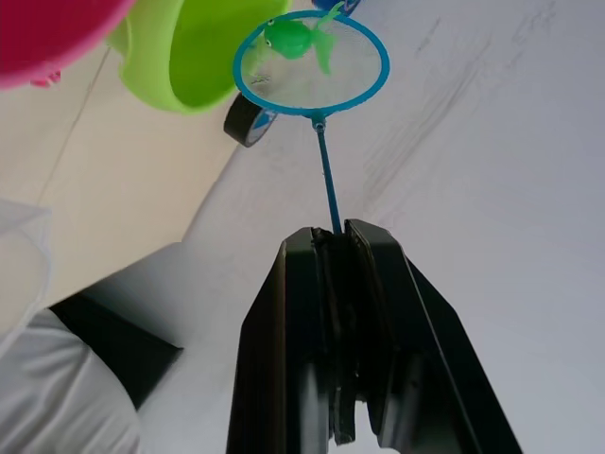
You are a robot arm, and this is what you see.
the point at column 285, row 57 depth estimate (centimetres)	18.2
further back: the point at column 196, row 220 or the point at column 307, row 53	point at column 196, row 220
the point at column 287, row 240 camera depth (centimetres)	8.1
depth to the point at column 230, row 156 (centimetres)	70.5
the point at column 523, row 28 camera range (centimetres)	57.9
